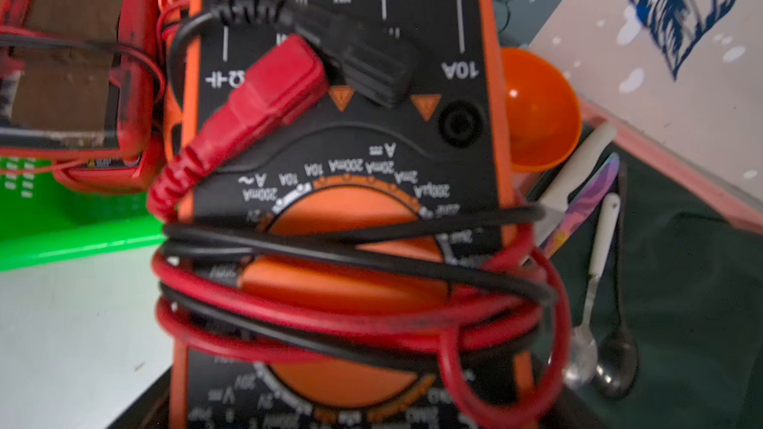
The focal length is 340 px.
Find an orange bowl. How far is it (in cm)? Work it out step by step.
Pixel: (542, 106)
Opposite edges: (538, 57), (549, 168)
Apparent span = √((549 - 538)² + (168 - 57)²) = 112 px
True span ≈ 10.6 cm
Depth = focal length · true span / apparent span = 340 · 10.6 / 112 = 32.2 cm
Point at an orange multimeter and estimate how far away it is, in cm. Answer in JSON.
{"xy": [365, 164], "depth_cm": 7.3}
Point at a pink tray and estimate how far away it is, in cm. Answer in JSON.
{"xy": [649, 152], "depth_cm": 35.8}
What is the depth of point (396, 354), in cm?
6.0
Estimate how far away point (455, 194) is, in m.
0.072
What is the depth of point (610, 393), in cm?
28.2
